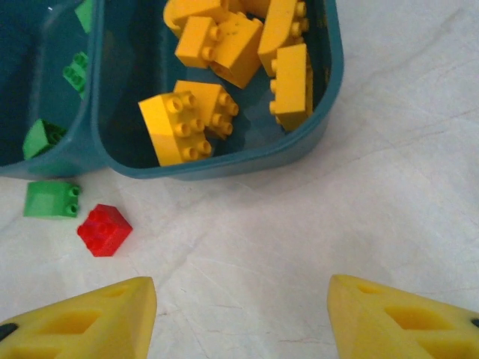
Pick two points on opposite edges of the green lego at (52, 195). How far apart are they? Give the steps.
Actual size ~ 3.3 cm
Opposite edges: (52, 180), (52, 217)
Apparent size = 217 - 180 = 37 px
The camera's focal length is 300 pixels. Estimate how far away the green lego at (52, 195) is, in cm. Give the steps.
Distance from the camera = focal length * actual size / apparent size = 300 * 3.3 / 37 = 26.8 cm
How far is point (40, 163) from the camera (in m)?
0.215
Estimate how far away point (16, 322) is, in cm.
6.4
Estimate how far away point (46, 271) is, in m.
0.274
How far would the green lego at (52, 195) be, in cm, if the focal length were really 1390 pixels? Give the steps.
Distance from the camera = focal length * actual size / apparent size = 1390 * 3.3 / 37 = 124.0 cm
